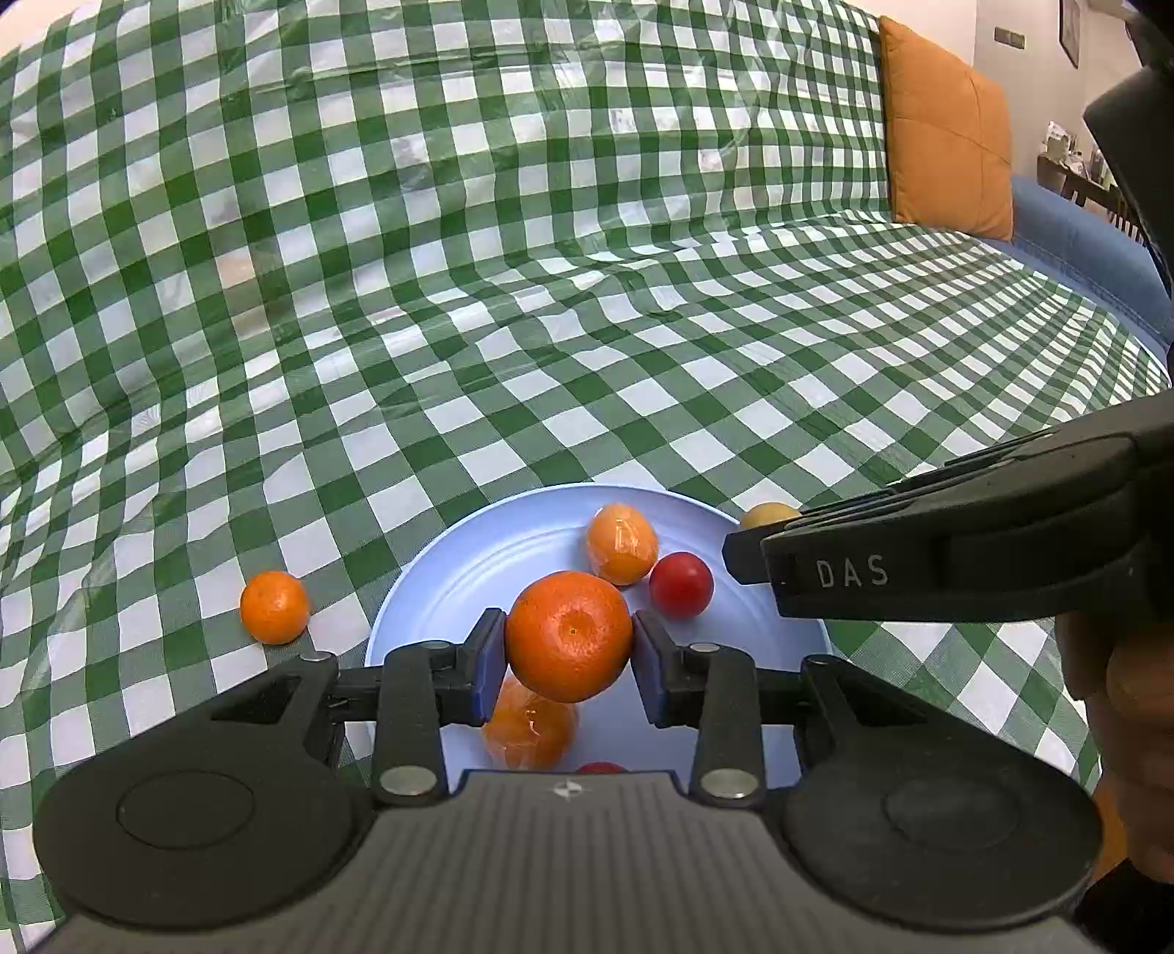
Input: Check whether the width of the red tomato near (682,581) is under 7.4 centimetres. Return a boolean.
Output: true
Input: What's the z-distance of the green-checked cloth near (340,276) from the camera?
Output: 45.0 centimetres
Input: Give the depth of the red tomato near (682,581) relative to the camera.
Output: 24.3 centimetres
